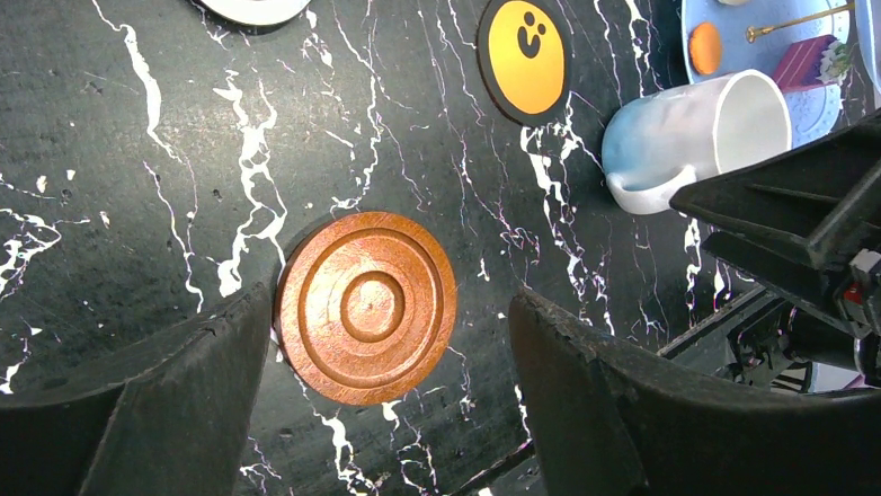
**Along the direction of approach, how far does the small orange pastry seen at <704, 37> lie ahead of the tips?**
301 millimetres or so.

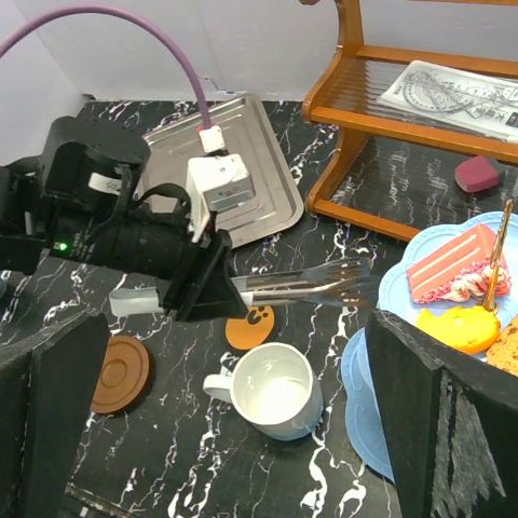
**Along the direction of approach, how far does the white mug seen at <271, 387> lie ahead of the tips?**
151 millimetres or so.

